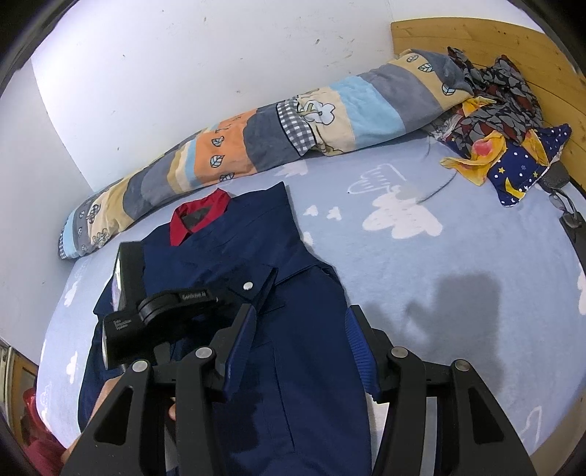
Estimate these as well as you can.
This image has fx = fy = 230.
Give a pixel on the red collar, and its distance along the optical axis in centimetres. Answer: (197, 216), 46.0 centimetres
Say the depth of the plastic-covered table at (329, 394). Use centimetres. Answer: I can't tell, because I don't see any plastic-covered table.
Is a light blue bed sheet visible? Answer: yep
